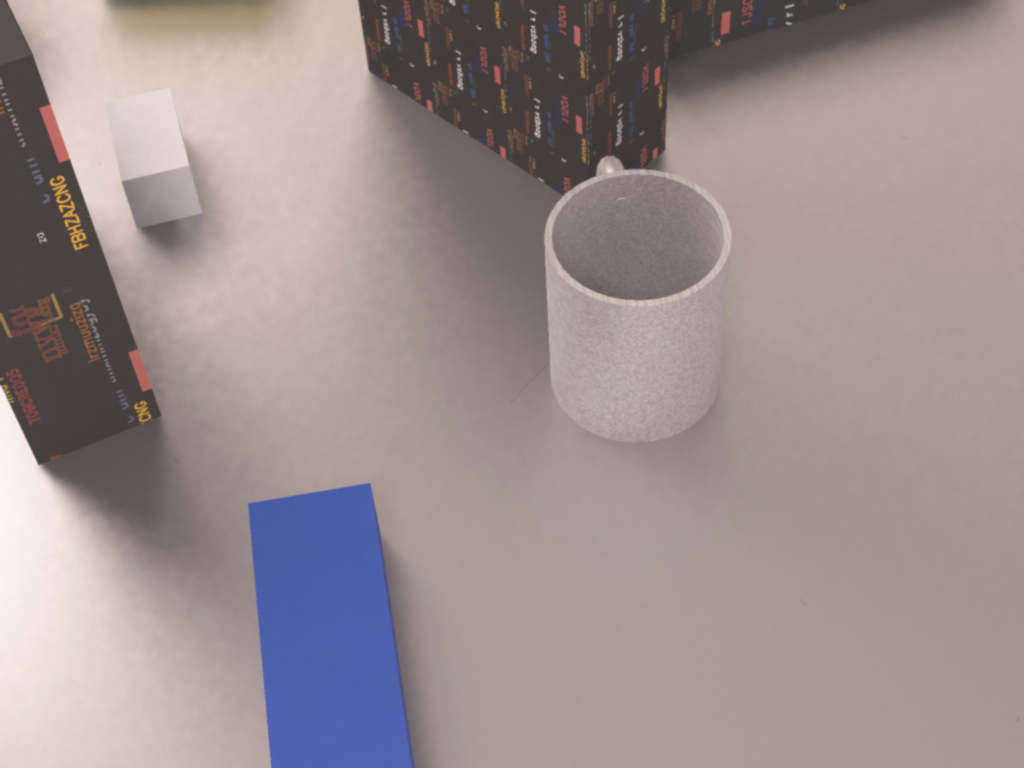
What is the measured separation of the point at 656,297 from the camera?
0.761m

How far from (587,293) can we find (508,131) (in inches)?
7.38

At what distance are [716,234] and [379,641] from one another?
22.1 cm

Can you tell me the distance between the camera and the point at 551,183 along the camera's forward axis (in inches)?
32.42

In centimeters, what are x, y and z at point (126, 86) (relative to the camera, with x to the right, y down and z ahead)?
(-20.8, -16.0, 89.0)

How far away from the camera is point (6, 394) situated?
27.34 inches

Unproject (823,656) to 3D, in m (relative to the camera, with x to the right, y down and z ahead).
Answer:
(0.124, 0.109, 0.659)

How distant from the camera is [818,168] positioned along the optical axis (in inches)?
32.56

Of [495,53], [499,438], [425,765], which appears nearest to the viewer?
[425,765]

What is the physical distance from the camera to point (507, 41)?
2.540ft

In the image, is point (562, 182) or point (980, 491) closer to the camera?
point (980, 491)

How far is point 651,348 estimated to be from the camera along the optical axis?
677mm

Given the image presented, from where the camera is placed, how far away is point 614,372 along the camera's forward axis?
0.692 meters

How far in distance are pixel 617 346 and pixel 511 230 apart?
152 millimetres

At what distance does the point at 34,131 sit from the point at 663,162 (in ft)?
1.120

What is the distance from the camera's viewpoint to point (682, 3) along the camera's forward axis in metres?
0.855

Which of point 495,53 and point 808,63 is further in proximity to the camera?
point 808,63

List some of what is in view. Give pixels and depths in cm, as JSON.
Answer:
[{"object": "block", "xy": [152, 158], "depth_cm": 80.6}]
